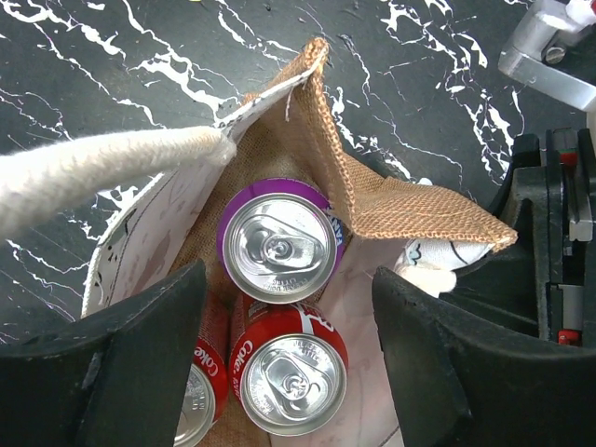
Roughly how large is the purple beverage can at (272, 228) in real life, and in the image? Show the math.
Real span ≈ 6.0 cm
Endpoints: (248, 187), (312, 293)
Span in the image = √((312 - 248)² + (293 - 187)²) = 124 px
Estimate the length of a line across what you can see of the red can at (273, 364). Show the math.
Real span ≈ 5.9 cm
Endpoints: (229, 361), (345, 371)
Span in the image = √((345 - 229)² + (371 - 361)²) = 116 px
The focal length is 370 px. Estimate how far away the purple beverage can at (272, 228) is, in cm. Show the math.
Depth = focal length · real span / span in the image = 370 · 6.0 / 124 = 17.9 cm
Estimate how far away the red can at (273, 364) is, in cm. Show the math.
Depth = focal length · real span / span in the image = 370 · 5.9 / 116 = 18.8 cm
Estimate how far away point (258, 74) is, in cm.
27.5
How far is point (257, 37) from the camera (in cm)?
27.3
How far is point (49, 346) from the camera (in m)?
0.07
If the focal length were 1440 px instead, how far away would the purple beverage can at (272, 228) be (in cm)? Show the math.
Depth = focal length · real span / span in the image = 1440 · 6.0 / 124 = 69.7 cm
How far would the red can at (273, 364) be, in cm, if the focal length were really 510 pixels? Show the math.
Depth = focal length · real span / span in the image = 510 · 5.9 / 116 = 25.9 cm
